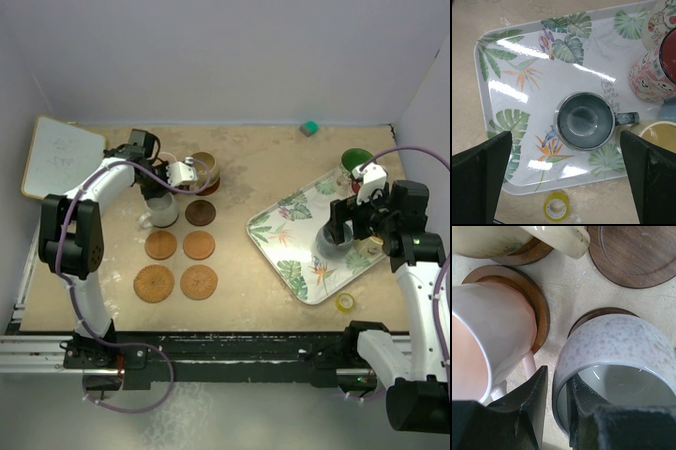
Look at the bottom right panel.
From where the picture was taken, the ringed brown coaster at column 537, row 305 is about 18.2 cm away.
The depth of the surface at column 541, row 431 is 11.4 cm.
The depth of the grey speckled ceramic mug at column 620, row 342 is 10.3 cm.
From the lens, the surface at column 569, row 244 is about 9.4 cm away.
